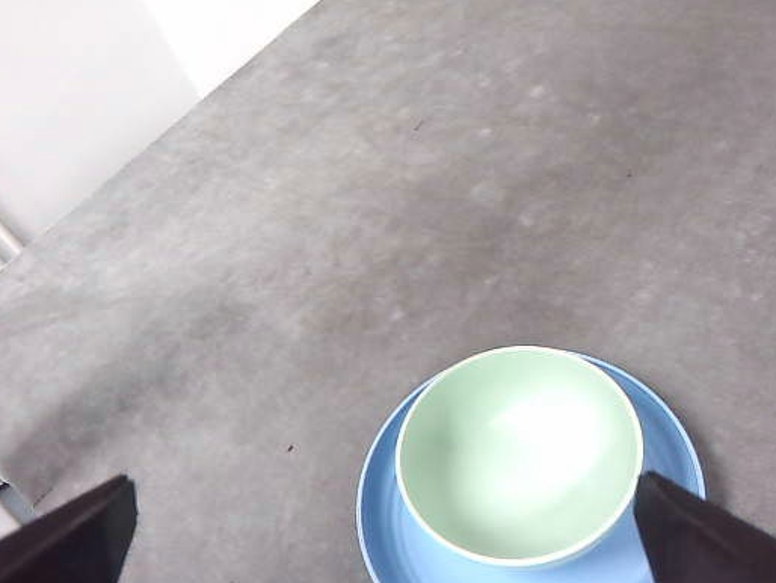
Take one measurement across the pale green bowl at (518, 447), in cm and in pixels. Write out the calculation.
Physical span ≈ 13.5 cm
Edge pixels: (396, 456), (642, 456)
Apparent span = 642 − 396 = 246 px
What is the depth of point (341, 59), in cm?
83.1
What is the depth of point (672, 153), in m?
0.561
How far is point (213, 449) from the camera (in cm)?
51.5
